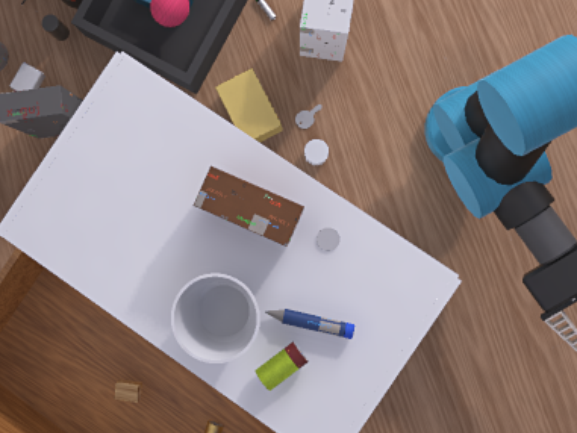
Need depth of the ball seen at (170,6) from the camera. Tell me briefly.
109.9 cm.
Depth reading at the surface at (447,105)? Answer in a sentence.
It's 103.5 cm away.
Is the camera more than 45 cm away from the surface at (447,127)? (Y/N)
Y
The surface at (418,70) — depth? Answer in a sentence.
The surface at (418,70) sits about 118.6 cm away.
